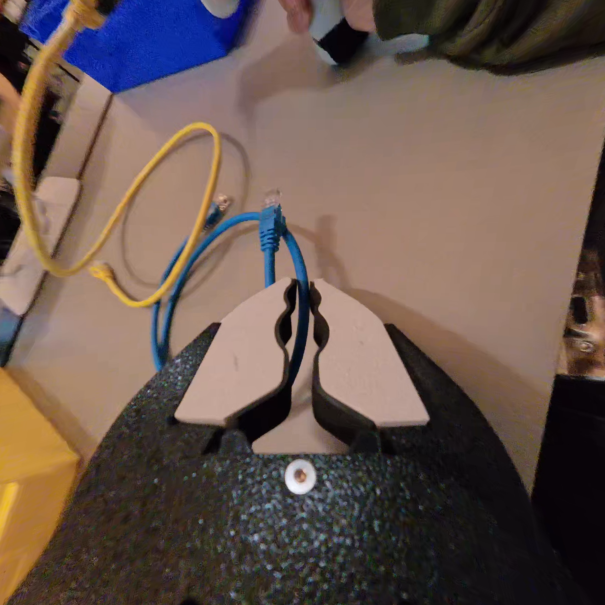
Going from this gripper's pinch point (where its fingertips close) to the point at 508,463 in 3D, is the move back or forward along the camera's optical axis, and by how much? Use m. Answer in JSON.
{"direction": "back", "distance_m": 0.089}

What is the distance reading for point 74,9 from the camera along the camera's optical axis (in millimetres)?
153

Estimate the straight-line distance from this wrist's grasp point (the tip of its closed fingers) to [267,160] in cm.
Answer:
14.5

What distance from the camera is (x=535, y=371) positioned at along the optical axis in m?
0.118

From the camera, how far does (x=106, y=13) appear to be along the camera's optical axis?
0.558 feet

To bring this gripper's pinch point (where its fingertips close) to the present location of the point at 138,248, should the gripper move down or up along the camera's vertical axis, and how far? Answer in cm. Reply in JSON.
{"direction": "up", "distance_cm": 5.0}

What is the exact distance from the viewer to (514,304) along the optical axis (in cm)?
12.7

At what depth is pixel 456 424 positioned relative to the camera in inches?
2.44

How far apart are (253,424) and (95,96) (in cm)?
65.3

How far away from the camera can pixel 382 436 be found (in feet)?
0.200

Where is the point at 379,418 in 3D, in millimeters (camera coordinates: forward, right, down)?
(63, 19, 29)

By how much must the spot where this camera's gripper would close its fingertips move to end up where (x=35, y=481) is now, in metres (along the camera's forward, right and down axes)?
(0.065, -0.219, 0.158)

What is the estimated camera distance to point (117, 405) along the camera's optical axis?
244 millimetres

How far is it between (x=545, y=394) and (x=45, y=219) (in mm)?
628

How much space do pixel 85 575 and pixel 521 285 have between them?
175 millimetres

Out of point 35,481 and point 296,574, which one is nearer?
point 296,574

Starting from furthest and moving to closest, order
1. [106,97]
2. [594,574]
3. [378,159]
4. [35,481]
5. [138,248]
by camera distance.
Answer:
[106,97]
[138,248]
[35,481]
[378,159]
[594,574]

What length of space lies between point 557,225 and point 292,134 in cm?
19.6

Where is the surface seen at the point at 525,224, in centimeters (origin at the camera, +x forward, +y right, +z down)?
(13.2, 11.6, -4.0)

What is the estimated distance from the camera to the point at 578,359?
133 mm

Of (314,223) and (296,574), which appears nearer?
(296,574)

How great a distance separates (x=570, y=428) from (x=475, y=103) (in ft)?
0.620

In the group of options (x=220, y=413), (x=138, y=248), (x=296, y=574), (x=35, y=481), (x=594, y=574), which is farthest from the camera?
(x=138, y=248)

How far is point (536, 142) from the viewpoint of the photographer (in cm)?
13.7

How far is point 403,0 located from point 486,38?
0.167 ft

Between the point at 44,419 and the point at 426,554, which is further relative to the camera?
the point at 44,419

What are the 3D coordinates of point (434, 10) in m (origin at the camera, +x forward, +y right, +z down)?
(0.142, 0.074, -0.164)
